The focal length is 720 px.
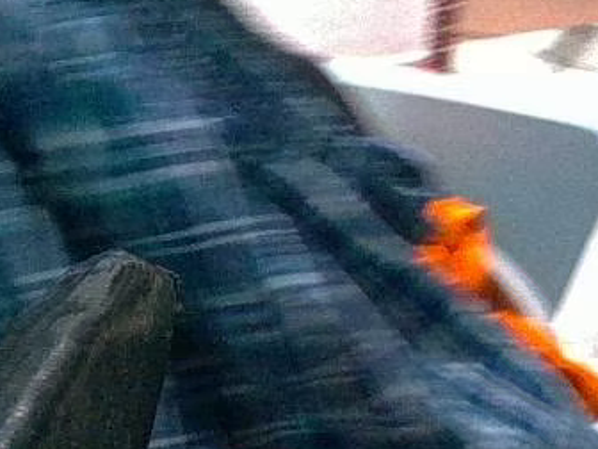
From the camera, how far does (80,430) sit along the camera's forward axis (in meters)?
0.07

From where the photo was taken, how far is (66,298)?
0.08 metres

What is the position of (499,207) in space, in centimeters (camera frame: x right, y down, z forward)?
(13.1, -1.1, 46.5)

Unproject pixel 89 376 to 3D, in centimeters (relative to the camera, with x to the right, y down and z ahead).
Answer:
(-2.0, 1.5, 7.2)

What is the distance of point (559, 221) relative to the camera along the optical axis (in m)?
0.46

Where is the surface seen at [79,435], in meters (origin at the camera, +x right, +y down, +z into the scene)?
(-0.021, 0.020, 0.070)

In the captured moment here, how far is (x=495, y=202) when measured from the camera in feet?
1.52

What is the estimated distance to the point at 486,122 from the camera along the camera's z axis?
1.453 ft

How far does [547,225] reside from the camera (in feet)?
1.52

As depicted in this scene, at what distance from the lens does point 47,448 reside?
6.4 centimetres

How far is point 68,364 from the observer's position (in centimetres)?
6.9

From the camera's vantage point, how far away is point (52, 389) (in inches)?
2.62
